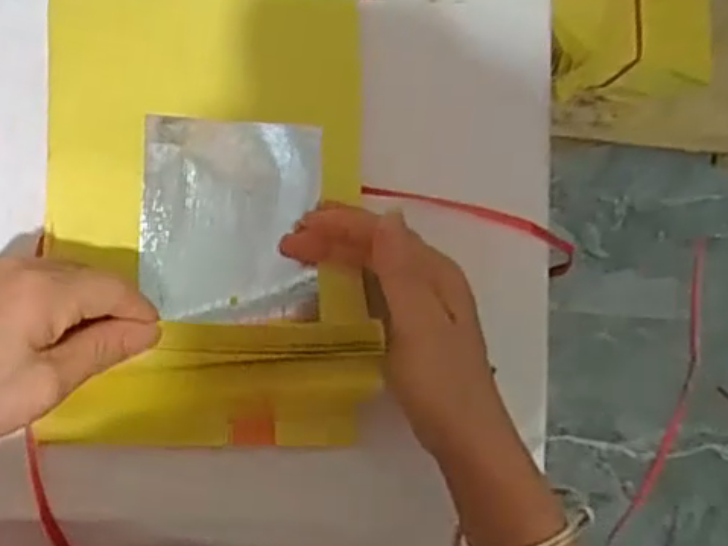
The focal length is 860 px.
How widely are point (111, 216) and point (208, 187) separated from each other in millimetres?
50

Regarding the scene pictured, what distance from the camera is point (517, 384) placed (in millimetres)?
477

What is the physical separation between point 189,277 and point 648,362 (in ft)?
4.265

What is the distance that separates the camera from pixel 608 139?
1.418 metres

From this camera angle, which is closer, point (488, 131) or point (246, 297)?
point (246, 297)

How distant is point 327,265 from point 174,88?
117mm

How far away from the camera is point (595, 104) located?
1.385 meters

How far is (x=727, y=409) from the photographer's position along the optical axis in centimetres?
159.1

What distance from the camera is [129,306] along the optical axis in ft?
1.159

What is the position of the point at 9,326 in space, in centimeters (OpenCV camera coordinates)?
(-13.5, 2.1, 31.2)

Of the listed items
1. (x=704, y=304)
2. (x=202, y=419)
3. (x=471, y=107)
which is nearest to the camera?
(x=202, y=419)

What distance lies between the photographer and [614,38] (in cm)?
124.6

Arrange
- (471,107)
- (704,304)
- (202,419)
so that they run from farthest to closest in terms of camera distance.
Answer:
(704,304) → (471,107) → (202,419)

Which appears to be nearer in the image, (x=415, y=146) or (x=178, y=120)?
(x=178, y=120)

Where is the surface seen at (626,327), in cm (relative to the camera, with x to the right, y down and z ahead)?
(44.2, 9.2, 159.1)

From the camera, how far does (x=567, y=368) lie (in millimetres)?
1502

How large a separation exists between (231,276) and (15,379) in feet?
0.435

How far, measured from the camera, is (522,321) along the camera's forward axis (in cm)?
47.8

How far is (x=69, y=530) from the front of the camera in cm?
41.0

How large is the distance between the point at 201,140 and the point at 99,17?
7.9 cm

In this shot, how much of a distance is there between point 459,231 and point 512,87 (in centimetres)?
7.9

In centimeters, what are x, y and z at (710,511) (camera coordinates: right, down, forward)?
(56.2, 39.4, 157.5)

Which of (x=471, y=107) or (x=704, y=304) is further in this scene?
(x=704, y=304)
